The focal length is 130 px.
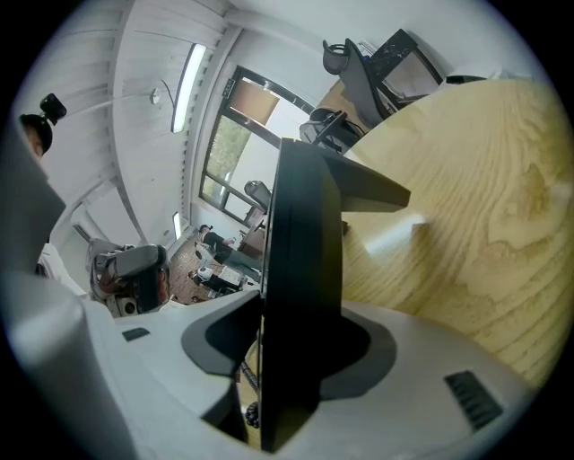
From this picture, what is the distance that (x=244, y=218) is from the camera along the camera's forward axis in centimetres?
375.4

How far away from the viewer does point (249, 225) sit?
385.4 centimetres

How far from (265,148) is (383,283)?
2.752 m

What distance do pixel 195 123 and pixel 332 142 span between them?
257.6 centimetres

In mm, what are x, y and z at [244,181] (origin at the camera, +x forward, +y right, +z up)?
(2923, -1037, 1034)

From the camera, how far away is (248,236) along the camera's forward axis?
96.74 inches

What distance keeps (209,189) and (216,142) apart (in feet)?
4.375

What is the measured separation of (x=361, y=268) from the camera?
0.385ft

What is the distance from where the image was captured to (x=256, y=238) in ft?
8.319

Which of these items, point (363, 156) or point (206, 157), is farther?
point (206, 157)

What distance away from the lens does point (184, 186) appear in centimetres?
278.3

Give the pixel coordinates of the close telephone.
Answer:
(300, 297)

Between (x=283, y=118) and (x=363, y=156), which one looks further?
(x=283, y=118)

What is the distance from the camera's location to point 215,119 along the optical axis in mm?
1978

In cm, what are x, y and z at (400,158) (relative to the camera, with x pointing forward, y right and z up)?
(13.0, 14.0, 8.6)

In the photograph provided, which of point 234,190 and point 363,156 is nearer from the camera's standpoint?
point 363,156

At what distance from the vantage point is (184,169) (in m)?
2.443

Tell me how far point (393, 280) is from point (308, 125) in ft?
2.807
